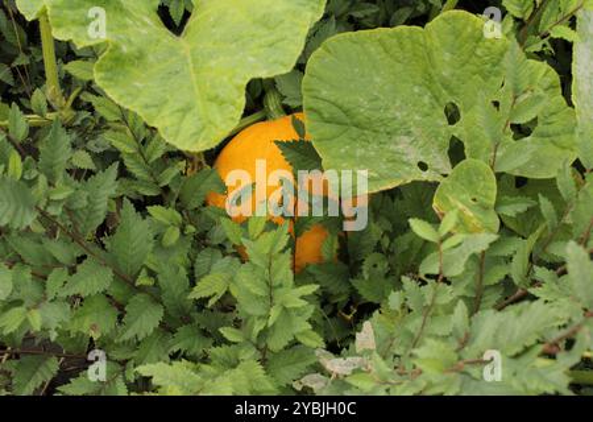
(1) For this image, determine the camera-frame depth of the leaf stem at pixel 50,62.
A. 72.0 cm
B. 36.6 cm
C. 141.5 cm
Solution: C
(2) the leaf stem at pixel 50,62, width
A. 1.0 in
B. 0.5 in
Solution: B
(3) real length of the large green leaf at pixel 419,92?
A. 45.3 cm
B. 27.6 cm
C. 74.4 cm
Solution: B
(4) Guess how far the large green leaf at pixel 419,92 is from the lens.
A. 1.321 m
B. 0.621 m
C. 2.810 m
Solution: A
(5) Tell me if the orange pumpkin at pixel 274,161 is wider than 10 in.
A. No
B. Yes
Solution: A
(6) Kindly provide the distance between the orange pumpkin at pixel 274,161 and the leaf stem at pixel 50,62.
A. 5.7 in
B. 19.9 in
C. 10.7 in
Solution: C
